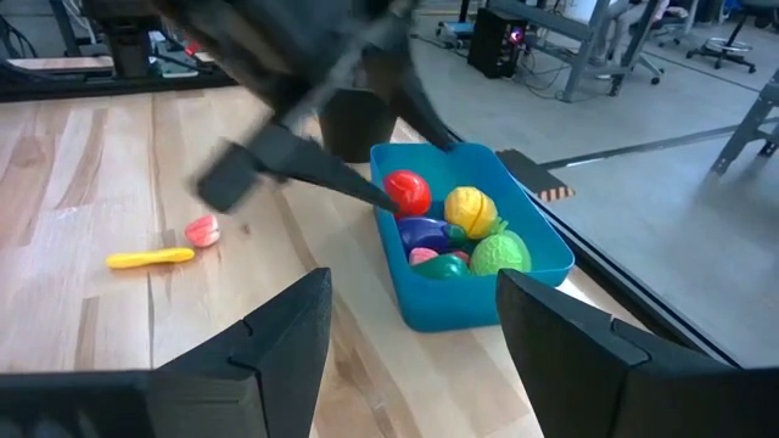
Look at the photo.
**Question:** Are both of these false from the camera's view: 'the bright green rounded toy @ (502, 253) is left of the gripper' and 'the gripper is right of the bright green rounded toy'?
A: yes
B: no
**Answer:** A

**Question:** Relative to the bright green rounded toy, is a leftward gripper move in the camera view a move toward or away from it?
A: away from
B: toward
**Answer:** A

